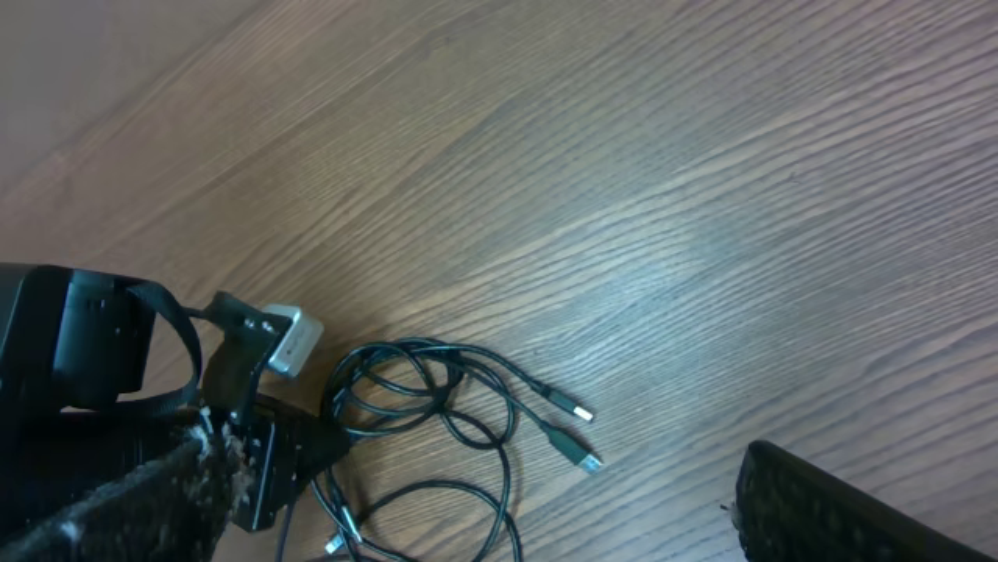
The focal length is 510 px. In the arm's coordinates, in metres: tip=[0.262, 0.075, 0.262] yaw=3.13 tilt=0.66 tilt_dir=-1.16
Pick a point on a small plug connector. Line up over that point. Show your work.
Small plug connector: at (569, 447)
Going straight down, the gripper lands at: (614, 390)
Offset right in the image ≈ -0.032 m
Offset up in the image ≈ -0.038 m
Image right, in the arm's axes = (cos(yaw), sin(yaw)) = (cos(3.13), sin(3.13)) = (-1.000, 0.012)
Image up, in the arm's axes = (-sin(yaw), cos(yaw)) = (-0.012, -1.000)
Move = offset right × image right + offset up × image up = -0.032 × (-1.000, 0.012) + (-0.038) × (-0.012, -1.000) = (0.032, 0.038) m
Target = tip + move = (0.262, 0.075) + (0.032, 0.038) = (0.294, 0.113) m
Distance to move = √(0.032² + 0.038²) = 0.050 m
Lined up before the move (within 0.02 m)? 0.050 ≥ 0.02, so no
